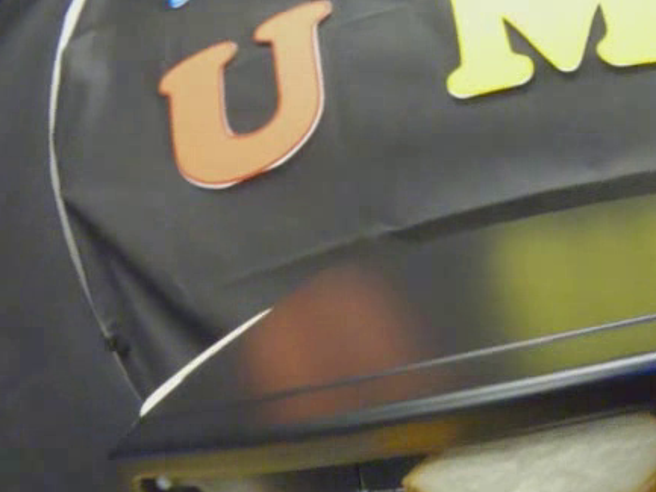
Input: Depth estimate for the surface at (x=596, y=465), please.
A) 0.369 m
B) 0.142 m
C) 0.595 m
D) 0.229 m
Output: B)
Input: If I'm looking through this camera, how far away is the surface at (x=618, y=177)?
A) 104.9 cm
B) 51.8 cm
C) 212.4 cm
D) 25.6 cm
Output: B)
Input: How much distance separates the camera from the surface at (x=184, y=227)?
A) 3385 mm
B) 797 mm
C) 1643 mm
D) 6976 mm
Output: B)
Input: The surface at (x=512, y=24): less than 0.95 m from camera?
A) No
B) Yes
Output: B)
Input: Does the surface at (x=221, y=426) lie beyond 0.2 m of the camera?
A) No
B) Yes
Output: A)
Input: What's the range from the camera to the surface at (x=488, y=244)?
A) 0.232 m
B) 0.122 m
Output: A)
